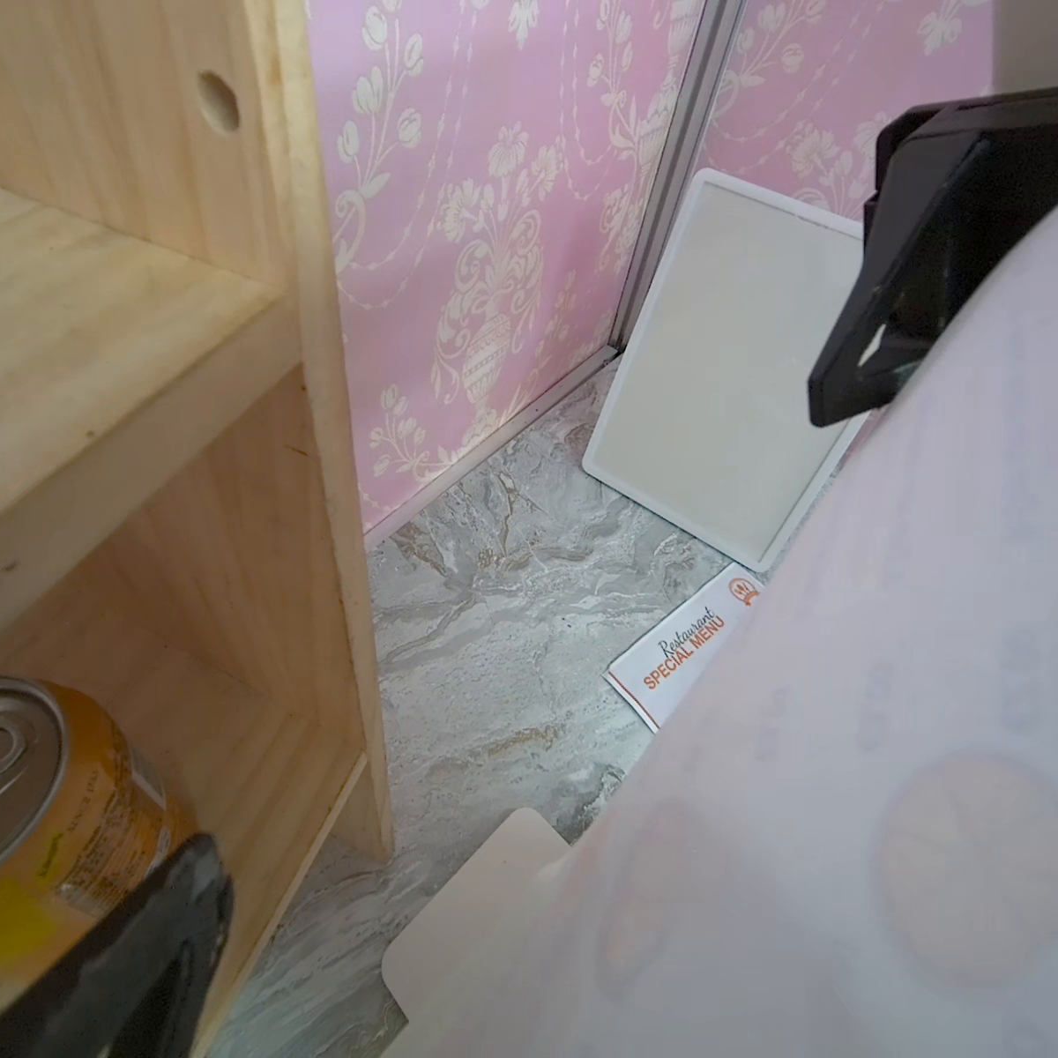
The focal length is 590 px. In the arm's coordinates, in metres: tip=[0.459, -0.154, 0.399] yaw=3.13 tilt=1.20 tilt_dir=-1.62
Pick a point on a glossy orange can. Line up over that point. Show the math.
Glossy orange can: pixel (3, 821)
Spot straight below the gripper: (440, 1031)
Error right in the image: about -0.112 m
Error up in the image: about 0.020 m
Image right, in the arm's axes = (cos(yaw), sin(yaw)) = (cos(3.13), sin(3.13)) = (-1.000, 0.012)
Image up, in the arm's axes = (-sin(yaw), cos(yaw)) = (-0.012, -1.000)
Move = error right * image right + error up * image up = -0.112 * (-1.000, 0.012) + 0.020 * (-0.012, -1.000) = (0.112, -0.021) m
New position = tip + move = (0.459, -0.154) + (0.112, -0.021) = (0.571, -0.175) m
Length of the move = sqrt(0.112^2 + (-0.021)^2) = 0.114 m
Lined up before moving (within 0.02 m)? 0.114 >= 0.02, so no
